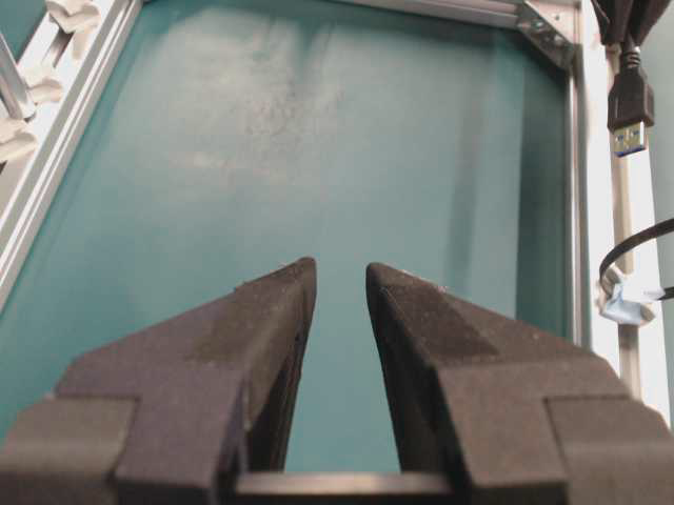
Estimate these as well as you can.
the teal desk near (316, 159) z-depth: 34 centimetres
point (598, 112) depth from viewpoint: 34 centimetres
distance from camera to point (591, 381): 7 centimetres
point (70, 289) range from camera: 30 centimetres
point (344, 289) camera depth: 30 centimetres
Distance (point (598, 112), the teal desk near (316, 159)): 14 centimetres
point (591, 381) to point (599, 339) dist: 21 centimetres
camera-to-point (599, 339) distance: 27 centimetres
